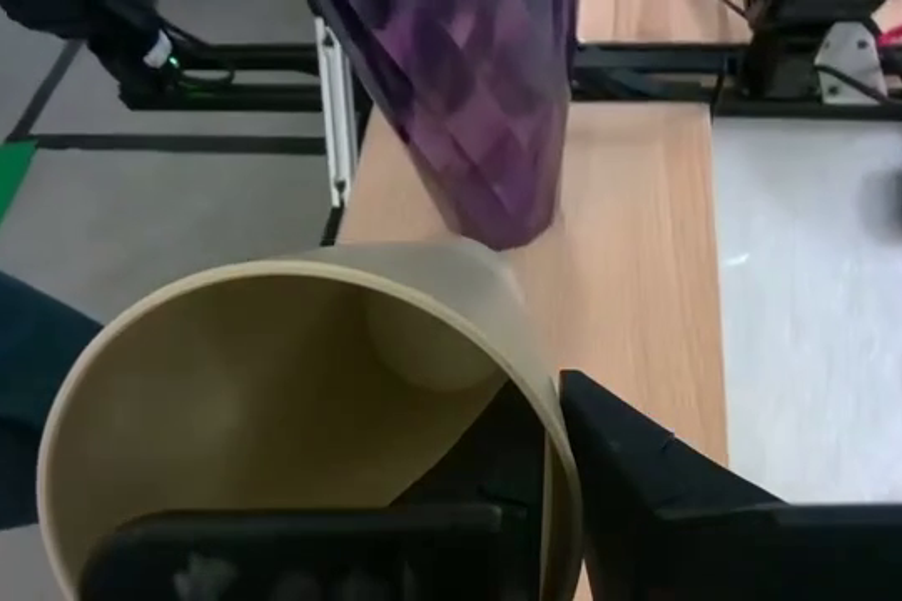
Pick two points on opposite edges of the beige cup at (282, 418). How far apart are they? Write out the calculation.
Real span ≈ 8.1 cm
Opposite edges: (51, 418), (562, 420)
Span in pixels = √((562 - 51)² + (420 - 418)²) = 511 px
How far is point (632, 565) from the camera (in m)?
0.068
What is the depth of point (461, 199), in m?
0.242
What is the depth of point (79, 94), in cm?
171.9
